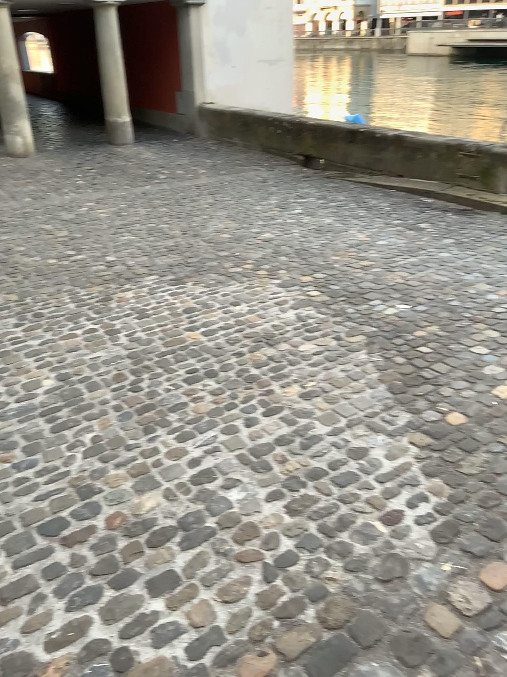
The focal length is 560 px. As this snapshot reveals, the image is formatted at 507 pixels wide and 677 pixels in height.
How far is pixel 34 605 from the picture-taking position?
5.57 feet

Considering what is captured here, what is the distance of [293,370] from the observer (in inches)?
116

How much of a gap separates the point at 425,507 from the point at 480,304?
209 cm

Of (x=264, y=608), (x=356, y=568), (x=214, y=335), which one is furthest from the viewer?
(x=214, y=335)

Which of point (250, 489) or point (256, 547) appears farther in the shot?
point (250, 489)

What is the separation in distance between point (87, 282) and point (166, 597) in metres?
2.79

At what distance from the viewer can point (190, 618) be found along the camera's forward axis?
1649 mm

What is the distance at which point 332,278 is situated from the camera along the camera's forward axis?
4195mm

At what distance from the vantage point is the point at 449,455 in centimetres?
232

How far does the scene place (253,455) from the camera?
232 cm

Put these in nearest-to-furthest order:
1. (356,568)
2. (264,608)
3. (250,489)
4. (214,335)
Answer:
(264,608) < (356,568) < (250,489) < (214,335)

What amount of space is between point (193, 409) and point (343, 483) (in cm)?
81

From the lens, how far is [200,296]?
3852 mm

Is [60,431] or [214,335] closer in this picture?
[60,431]

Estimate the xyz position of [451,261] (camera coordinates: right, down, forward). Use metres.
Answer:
(1.58, -0.60, 4.52)

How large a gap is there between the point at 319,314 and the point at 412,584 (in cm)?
206

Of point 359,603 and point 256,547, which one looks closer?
point 359,603

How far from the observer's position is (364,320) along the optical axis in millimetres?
3518

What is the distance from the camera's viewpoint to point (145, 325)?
3.43m

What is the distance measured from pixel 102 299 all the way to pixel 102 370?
3.25ft

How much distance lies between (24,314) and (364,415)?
7.35 feet

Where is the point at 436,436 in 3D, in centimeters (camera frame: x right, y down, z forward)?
(78, 43, 244)

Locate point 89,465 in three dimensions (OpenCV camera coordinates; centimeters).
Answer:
(-66, 52, 226)
